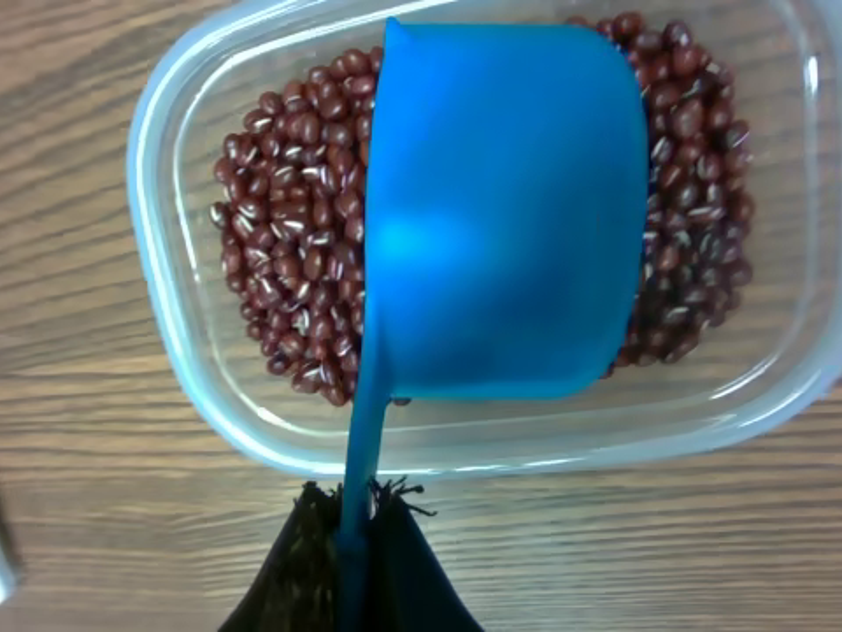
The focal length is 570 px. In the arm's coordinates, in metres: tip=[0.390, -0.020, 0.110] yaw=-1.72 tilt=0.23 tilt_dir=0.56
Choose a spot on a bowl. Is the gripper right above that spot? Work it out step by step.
Bowl: pixel (802, 46)
Going straight down, the gripper lands at: (418, 330)
Error right in the picture ≈ 0.110 m
Error up in the picture ≈ 0.093 m
Picture right, in the arm's axes = (cos(yaw), sin(yaw)) = (cos(-1.72), sin(-1.72)) = (-0.149, -0.989)
Picture up, in the arm's axes = (-sin(yaw), cos(yaw)) = (0.989, -0.149)
Move = error right * picture right + error up * picture up = 0.110 * (-0.149, -0.989) + 0.093 * (0.989, -0.149) = (0.076, -0.123) m
New position = tip + move = (0.390, -0.020) + (0.076, -0.123) = (0.466, -0.143) m
Length of the move = sqrt(0.076^2 + (-0.123)^2) = 0.145 m
Lined up (within 0.02 m)? 0.145 >= 0.02, so no
